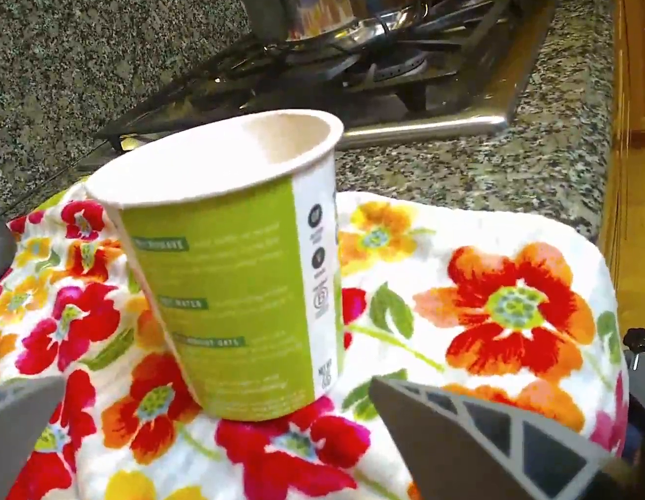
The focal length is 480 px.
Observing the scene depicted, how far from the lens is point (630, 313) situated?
47.96 inches

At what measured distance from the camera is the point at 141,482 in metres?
0.169

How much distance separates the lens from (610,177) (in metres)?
0.299

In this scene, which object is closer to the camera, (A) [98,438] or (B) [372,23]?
(A) [98,438]

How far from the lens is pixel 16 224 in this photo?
44.1 cm

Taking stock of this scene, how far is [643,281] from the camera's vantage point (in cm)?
128.7

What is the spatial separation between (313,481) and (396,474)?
2.6cm

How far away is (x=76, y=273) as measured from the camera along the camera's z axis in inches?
12.98

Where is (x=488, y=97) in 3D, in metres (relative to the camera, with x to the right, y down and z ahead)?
(0.121, -0.108, 0.357)

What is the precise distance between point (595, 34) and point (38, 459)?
0.517 metres

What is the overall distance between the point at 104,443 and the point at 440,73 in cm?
31.9

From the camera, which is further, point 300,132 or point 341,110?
point 341,110

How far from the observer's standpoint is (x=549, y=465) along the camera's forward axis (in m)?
0.075

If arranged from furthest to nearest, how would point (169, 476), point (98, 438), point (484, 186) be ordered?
1. point (484, 186)
2. point (98, 438)
3. point (169, 476)

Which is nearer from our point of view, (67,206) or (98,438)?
(98,438)

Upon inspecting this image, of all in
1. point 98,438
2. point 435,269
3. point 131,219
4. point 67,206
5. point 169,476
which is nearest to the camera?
point 131,219

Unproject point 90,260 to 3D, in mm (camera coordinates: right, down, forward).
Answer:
(-169, 8, 332)

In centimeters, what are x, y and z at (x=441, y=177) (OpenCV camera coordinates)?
(7.2, -4.3, 29.9)

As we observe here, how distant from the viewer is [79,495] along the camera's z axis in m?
0.165

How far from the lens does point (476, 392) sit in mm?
169

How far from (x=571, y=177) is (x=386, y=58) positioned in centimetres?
25.0

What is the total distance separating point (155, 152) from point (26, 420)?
0.122 metres

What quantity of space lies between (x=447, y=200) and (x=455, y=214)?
0.026 m
